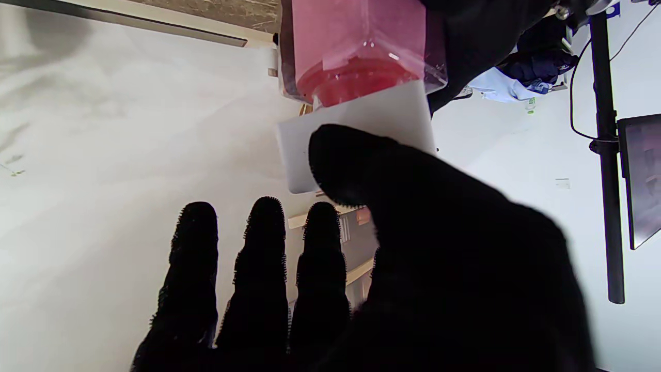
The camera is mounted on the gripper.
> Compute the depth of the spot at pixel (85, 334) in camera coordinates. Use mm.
Its depth is about 461 mm.
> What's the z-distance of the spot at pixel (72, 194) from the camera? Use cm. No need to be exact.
46 cm.
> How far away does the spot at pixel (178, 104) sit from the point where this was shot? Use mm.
It's 566 mm away.
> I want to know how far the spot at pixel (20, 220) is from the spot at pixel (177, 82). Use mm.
~341 mm
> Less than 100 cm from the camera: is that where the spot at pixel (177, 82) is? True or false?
true
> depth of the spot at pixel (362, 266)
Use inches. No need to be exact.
About 33 in.
